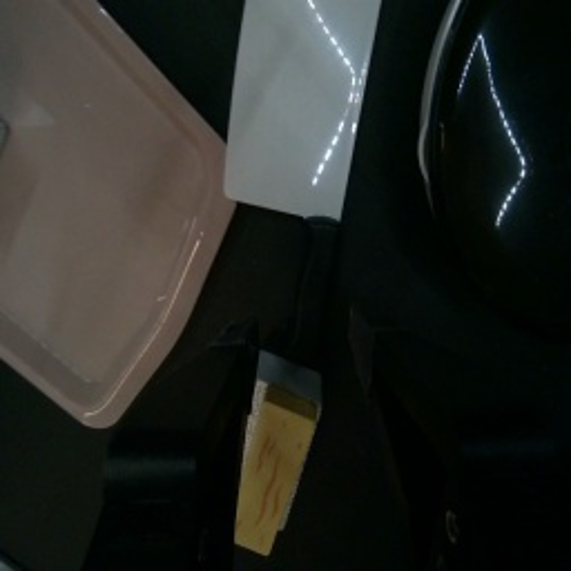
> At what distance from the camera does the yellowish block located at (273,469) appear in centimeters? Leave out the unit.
18.2
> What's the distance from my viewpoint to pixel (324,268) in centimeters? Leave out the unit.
17.7
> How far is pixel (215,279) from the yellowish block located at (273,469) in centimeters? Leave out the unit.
8.1
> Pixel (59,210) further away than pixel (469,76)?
yes
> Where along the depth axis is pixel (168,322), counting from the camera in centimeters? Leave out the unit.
19.3
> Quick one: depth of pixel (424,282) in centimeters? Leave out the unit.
17.6
